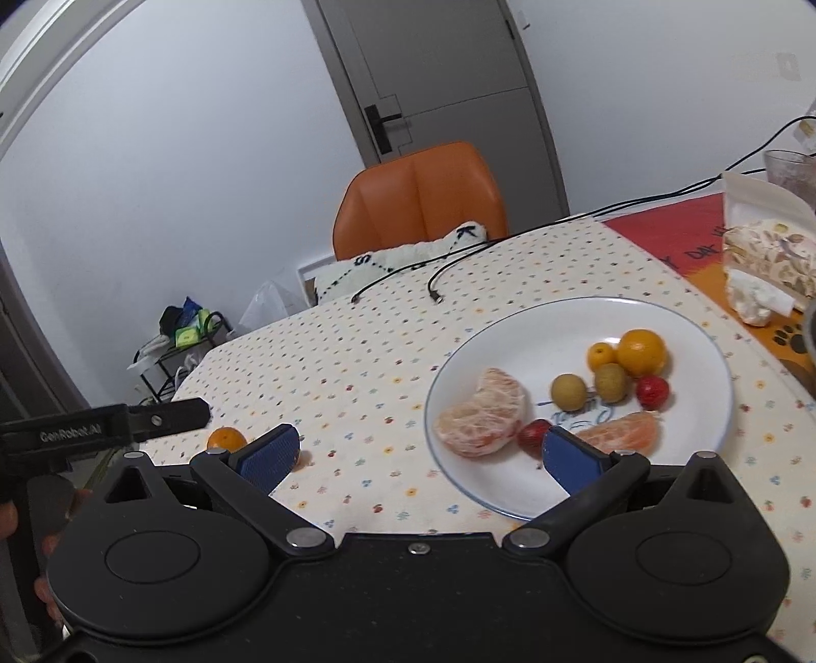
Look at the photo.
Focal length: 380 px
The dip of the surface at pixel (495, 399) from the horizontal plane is 17°.
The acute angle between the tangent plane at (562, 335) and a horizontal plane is 41°.
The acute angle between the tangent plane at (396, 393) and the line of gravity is 90°.
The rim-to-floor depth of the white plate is 3.3 cm.
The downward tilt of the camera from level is 27°.
